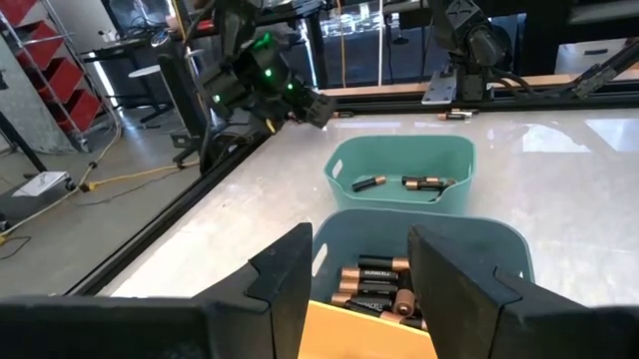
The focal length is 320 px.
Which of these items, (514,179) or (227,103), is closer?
(514,179)

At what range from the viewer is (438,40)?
0.516m

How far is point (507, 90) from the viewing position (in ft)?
1.826

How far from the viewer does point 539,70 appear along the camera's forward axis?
82.7 centimetres

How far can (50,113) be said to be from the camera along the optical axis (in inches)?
125.67

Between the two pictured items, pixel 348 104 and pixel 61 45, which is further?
pixel 61 45

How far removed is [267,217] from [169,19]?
2.331m

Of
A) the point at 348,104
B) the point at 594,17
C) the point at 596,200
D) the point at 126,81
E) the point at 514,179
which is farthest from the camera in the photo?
the point at 126,81

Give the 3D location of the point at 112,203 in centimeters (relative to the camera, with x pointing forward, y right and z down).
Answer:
(245.6, -161.0, 16.5)

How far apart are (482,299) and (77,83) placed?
14.445 ft

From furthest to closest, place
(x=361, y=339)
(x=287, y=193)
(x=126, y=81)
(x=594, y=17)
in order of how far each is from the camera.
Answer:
(x=126, y=81), (x=594, y=17), (x=287, y=193), (x=361, y=339)

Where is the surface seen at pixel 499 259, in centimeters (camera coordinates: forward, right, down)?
(25.2, 13.9, 6.1)

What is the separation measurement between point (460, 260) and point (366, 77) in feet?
8.564

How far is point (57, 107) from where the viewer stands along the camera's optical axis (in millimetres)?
3238

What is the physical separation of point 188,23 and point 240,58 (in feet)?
6.459

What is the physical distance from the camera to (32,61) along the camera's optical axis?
292.8 centimetres

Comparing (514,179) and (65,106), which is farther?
(65,106)

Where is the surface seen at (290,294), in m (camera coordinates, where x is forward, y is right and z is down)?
(0.073, -0.007, 0.025)

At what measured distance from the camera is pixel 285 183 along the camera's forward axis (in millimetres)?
475

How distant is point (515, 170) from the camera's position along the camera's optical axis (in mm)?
396

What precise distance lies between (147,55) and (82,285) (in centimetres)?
389.1

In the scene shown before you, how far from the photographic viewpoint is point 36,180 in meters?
2.796

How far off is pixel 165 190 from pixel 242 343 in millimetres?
2696
